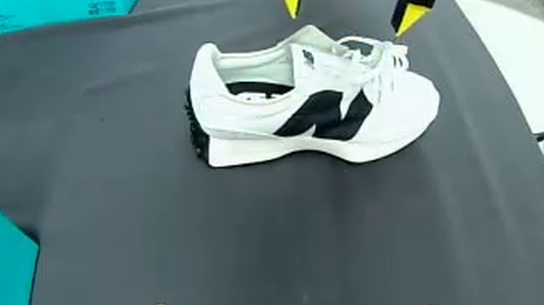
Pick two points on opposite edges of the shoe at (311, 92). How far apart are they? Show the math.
Physical size ≈ 12.6 cm
Endpoints: (310, 27), (313, 149)
Apparent size = √((313 - 310)² + (149 - 27)²) = 122 px
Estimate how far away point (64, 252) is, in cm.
28.8
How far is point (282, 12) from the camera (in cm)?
53.4
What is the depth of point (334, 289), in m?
0.311
